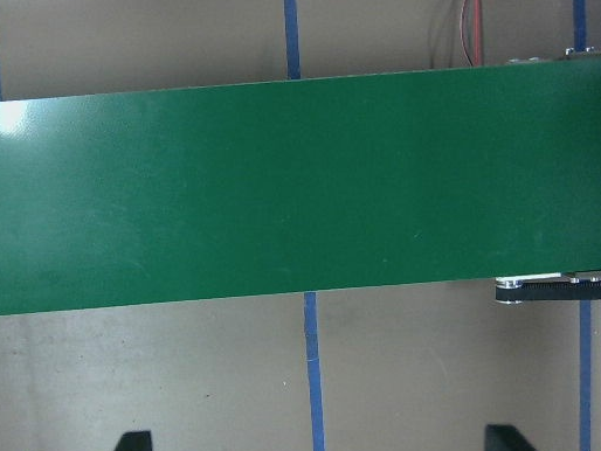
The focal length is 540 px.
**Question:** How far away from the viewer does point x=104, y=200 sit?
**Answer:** About 0.371 m.

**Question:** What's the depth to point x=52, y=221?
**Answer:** Point x=52, y=221 sits about 0.369 m away.

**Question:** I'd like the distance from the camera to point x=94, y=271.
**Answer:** Roughly 0.373 m from the viewpoint.

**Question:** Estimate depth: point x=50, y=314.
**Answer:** 0.446 m, roughly.

